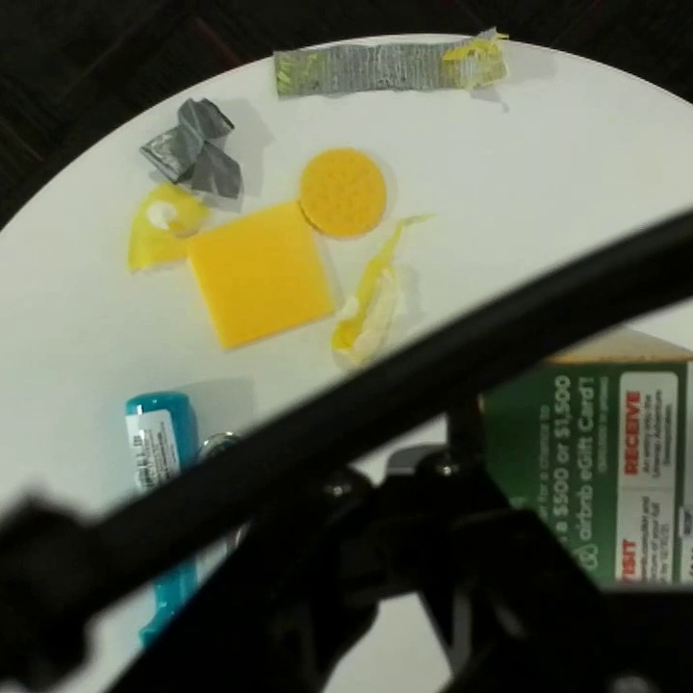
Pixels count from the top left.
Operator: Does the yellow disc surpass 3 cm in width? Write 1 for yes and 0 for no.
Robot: 1
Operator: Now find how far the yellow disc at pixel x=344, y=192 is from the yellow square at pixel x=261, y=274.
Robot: 6.3 cm
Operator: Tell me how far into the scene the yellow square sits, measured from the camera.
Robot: 37.9 cm
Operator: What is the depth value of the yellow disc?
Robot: 38.3 cm
